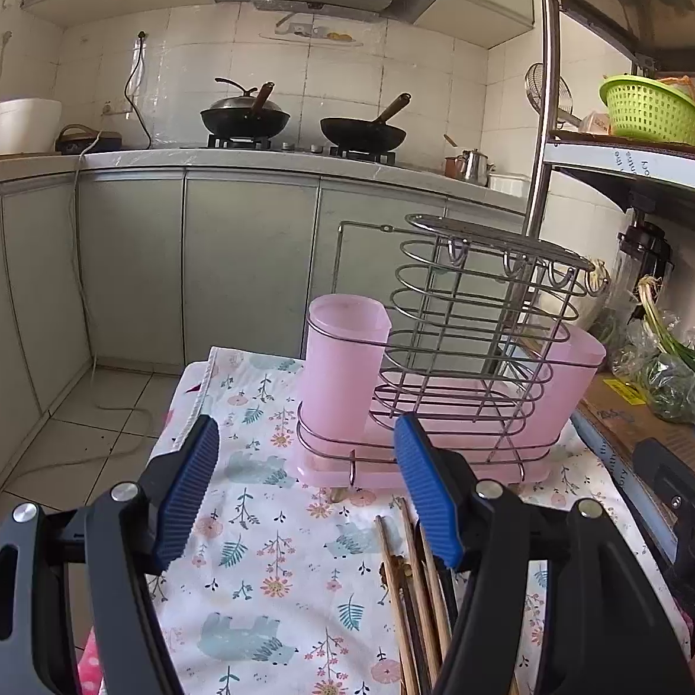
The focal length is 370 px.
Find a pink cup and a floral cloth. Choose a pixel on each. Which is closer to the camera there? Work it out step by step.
Pink cup: at (339, 378), depth ≈ 26.7 cm
Floral cloth: at (273, 599), depth ≈ 21.0 cm
Comparison: 21.0 < 26.7
Closer: floral cloth
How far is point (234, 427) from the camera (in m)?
0.373
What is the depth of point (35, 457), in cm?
78.6
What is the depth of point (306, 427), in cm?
30.0
